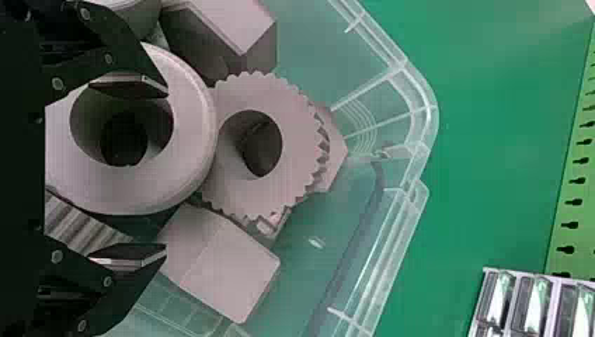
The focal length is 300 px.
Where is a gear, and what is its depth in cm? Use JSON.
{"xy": [271, 155], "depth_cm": 25.6}
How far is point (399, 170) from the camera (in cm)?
22.5
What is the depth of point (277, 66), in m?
0.296
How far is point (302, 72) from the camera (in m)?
0.285
